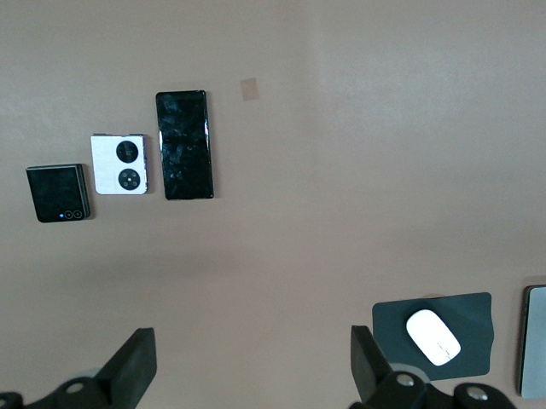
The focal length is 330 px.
Q: If a hand at the photo's centre retreats from the lavender squarish phone located at column 119, row 164, does it go right or left?
A: Right
Q: Panning which way, left or right, would be sensible if you want the long black slab located at column 183, row 144 centred in the shot?
A: Left
